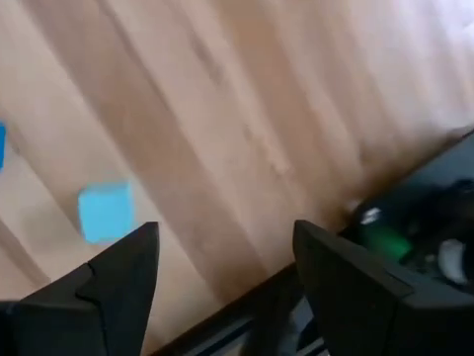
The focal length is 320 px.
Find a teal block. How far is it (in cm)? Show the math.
Position in the image: (107, 199)
Endpoints: (79, 214), (133, 210)
Size in pixels = √((133 − 79)² + (214 − 210)²) = 54 px
Real size ≈ 3.1 cm
Distance from the camera = focal length × real size / size in pixels = 320 × 3.1 / 54 = 18.4 cm
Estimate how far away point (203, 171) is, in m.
0.224
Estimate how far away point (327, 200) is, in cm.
24.5
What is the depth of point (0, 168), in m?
0.195
